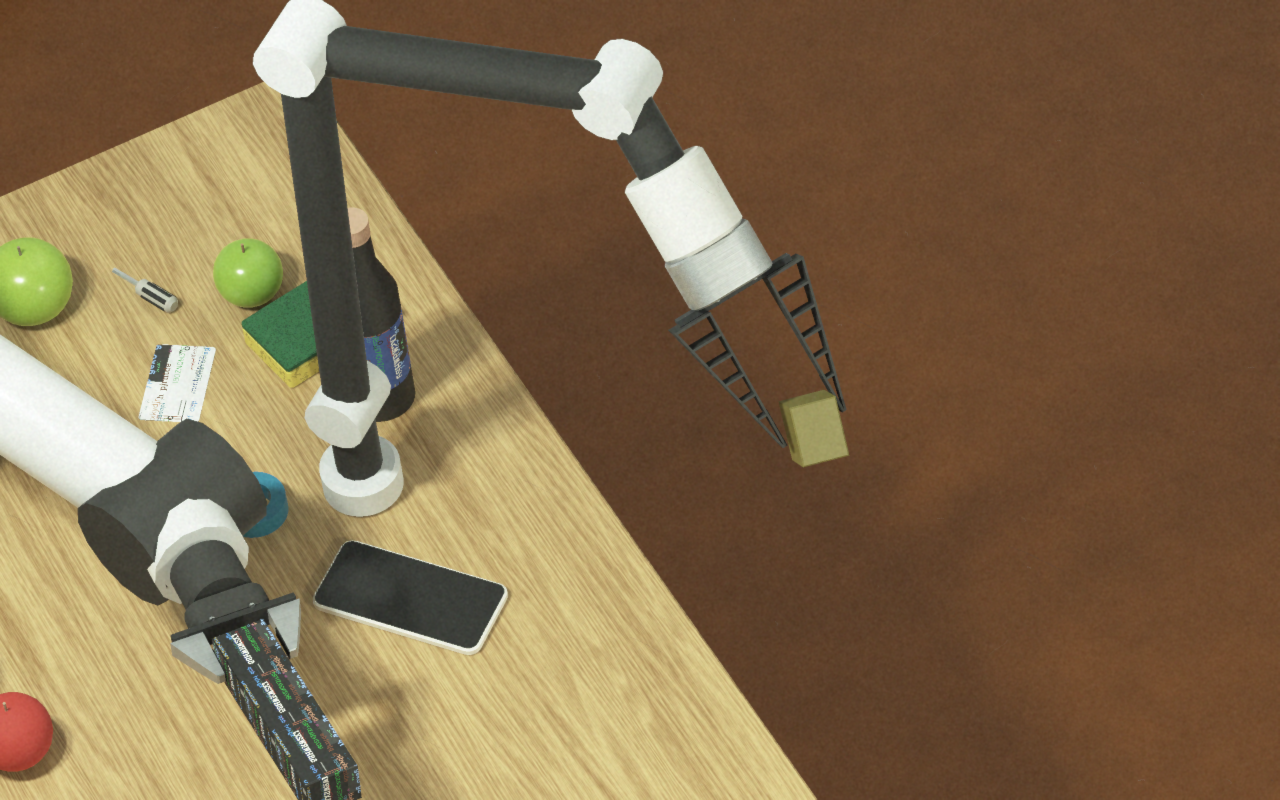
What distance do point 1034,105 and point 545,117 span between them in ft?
1.840

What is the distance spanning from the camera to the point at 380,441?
388.3 centimetres

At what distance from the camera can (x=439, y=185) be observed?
514.7cm

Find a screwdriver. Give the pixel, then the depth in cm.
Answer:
(151,292), 403.4 cm

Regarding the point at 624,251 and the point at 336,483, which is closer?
the point at 336,483

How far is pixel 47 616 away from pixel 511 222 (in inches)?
54.13

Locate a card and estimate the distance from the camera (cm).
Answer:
[177,383], 398.5 cm

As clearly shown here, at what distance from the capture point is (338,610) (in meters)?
3.805

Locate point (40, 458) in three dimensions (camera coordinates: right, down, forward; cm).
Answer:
(-48.9, 4.8, 368.3)

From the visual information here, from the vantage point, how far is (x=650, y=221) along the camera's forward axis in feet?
11.503

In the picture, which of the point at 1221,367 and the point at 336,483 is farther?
the point at 1221,367

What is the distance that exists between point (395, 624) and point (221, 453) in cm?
22.7

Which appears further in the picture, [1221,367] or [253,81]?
[253,81]

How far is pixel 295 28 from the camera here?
3438 mm

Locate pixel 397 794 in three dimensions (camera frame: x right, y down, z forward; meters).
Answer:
(-0.198, 0.322, 3.693)

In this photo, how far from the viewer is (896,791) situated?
4.581m

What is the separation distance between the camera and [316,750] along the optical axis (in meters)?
3.477

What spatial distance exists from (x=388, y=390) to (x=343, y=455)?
7.1 centimetres

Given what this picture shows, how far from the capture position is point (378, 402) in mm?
3801
